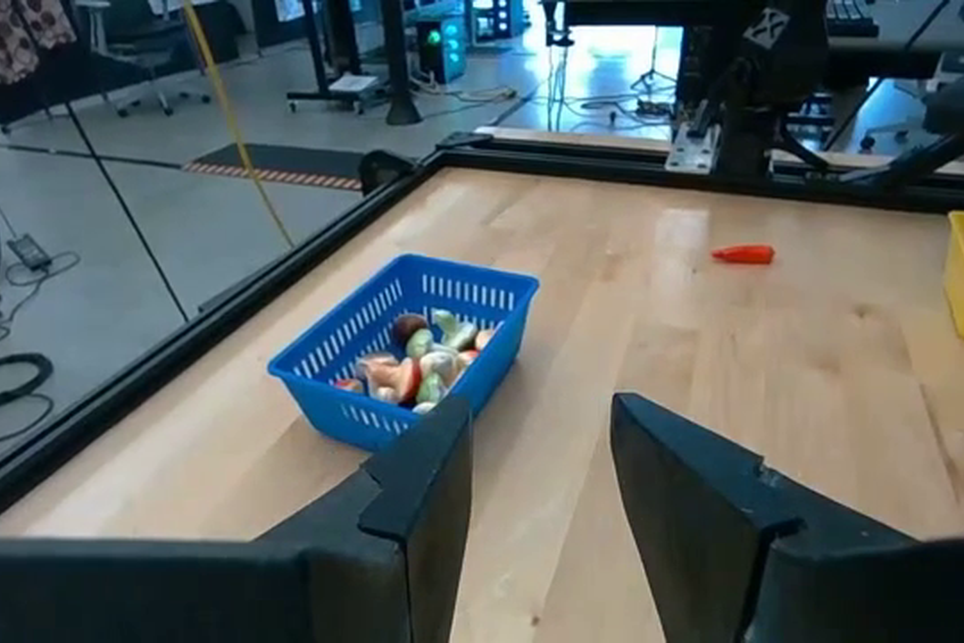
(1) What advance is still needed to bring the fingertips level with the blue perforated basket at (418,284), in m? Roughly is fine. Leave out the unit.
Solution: 0.32
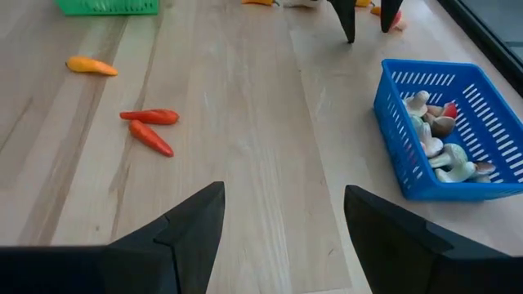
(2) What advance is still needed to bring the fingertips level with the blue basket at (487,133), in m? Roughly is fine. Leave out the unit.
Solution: 0.16
